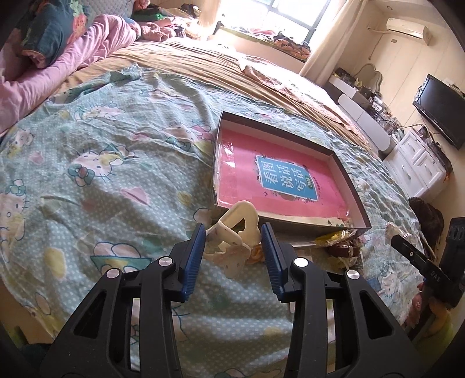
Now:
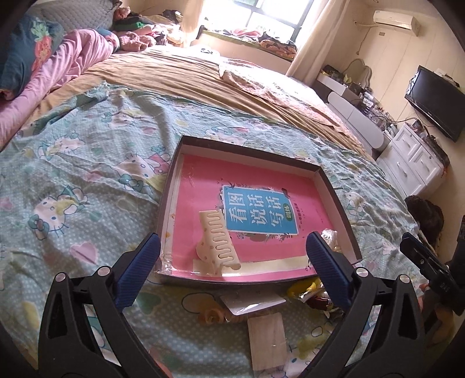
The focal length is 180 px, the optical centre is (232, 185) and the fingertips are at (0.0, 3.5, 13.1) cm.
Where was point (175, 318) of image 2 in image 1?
[223, 255]
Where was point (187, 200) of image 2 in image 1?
[229, 162]
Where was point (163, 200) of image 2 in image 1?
[210, 159]
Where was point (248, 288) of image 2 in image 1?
[283, 232]
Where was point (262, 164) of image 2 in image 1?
[286, 143]
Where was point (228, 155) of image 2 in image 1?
[259, 133]
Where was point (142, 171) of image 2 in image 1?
[188, 135]
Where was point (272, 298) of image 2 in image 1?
[303, 242]
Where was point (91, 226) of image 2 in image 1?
[142, 175]
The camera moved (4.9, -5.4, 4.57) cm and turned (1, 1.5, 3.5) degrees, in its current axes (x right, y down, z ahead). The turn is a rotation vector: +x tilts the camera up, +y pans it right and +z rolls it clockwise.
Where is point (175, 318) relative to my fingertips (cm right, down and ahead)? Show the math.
In image 1: (223, 255)
Lens distortion: too large to triangulate
Estimated depth ≈ 14.0 cm
Right of the camera ≈ -5.8 cm
Down from the camera ≈ 13.6 cm
From the fingertips = (right, down, depth) - fingertips = (-5.8, 13.6, 14.0) - (0.0, 3.5, 13.1) = (-5.8, 10.1, 0.9) cm
Between the fingers? no
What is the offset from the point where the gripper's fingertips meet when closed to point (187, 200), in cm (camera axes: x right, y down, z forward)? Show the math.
In image 1: (229, 162)
Lens distortion: small
Without the rotation = (229, 162) rotated by (-1, -1.5, -3.5) degrees = (223, 166)
Parallax in x = 223 - 187 = 36 px
Pixels from centre = 223 - 232 = -9 px
Depth = (focal length * move right - pixels from centre * move ahead) / parallax = (180 * 4.9 - (-9) * 4.57) / 36 = (882 - (-41.13)) / 36 = 923.13 / 36 = 25.6 cm
Right of the camera = (x - centre x) * depth / focal length = (187 - 232) * 25.6 / 180 = -6.4 cm
Down from the camera = (y - centre y) * depth / focal length = (200 - 185) * 25.6 / 180 = 2.1 cm
From the fingertips = (right, down, depth) - fingertips = (-6.4, 2.1, 25.6) - (0.0, 3.5, 13.1) = (-6.4, -1.4, 12.5) cm
Between the fingers? no
